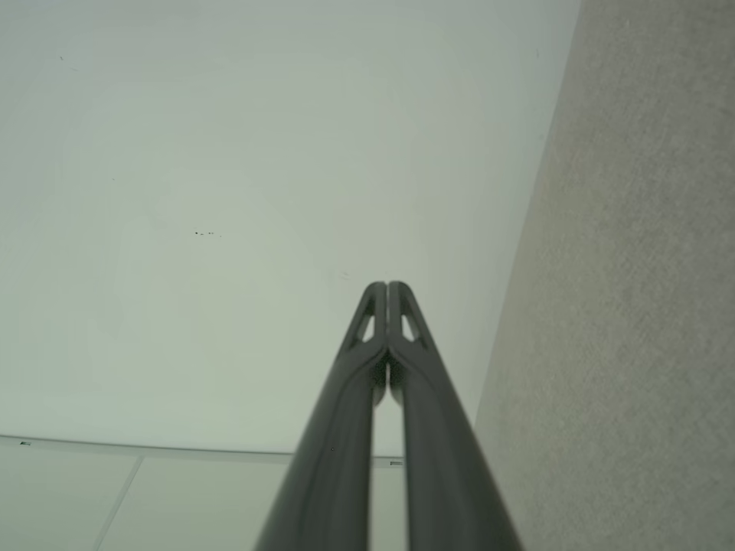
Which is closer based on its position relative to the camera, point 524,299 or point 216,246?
point 524,299

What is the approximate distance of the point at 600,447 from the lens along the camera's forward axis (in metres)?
0.227

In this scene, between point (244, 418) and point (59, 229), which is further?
point (244, 418)

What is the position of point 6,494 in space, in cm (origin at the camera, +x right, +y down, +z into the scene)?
(-80.9, 49.2, 82.3)

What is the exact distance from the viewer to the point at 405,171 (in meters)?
0.576

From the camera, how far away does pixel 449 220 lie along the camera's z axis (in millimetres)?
620

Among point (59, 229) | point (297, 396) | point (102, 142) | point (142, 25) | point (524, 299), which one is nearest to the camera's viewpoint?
point (524, 299)

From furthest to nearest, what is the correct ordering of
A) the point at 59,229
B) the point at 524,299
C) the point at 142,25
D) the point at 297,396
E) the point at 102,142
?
1. the point at 297,396
2. the point at 59,229
3. the point at 102,142
4. the point at 142,25
5. the point at 524,299

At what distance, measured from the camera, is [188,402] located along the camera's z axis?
96.1 centimetres

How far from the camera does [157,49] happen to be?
502 millimetres

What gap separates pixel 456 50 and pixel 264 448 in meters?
0.979

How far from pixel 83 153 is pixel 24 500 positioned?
31.32 inches

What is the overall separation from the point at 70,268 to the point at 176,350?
0.263 meters

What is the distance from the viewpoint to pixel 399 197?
603mm

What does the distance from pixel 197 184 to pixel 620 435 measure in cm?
63.4

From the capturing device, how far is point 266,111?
1.774 feet

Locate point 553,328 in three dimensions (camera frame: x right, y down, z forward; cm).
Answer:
(15.1, 4.3, 29.6)

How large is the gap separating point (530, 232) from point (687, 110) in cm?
19.9

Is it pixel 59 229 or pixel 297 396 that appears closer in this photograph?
pixel 59 229

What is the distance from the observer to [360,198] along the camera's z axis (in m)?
0.609

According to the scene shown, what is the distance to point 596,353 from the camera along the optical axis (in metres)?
0.231

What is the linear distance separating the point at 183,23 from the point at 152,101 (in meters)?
0.121

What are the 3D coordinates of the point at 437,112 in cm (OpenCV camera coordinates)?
(9.9, -23.2, 52.0)
